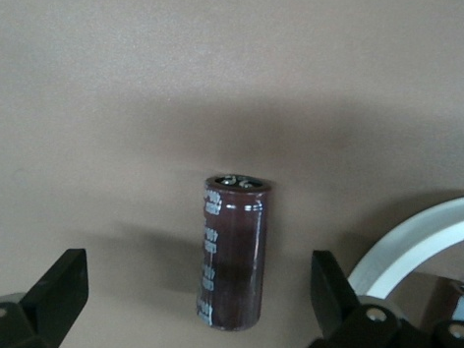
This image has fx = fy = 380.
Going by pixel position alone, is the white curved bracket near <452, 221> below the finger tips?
No.
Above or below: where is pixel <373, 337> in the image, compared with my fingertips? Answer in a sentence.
In the image, pixel <373, 337> is below the fingertips.
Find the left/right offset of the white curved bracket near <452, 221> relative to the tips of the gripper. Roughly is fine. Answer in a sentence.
The horizontal offset in the image from the tool tip to the white curved bracket near <452, 221> is 0.11m to the right.
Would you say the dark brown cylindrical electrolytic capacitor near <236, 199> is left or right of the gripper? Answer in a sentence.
From the hand's current position, the dark brown cylindrical electrolytic capacitor near <236, 199> is to the right.
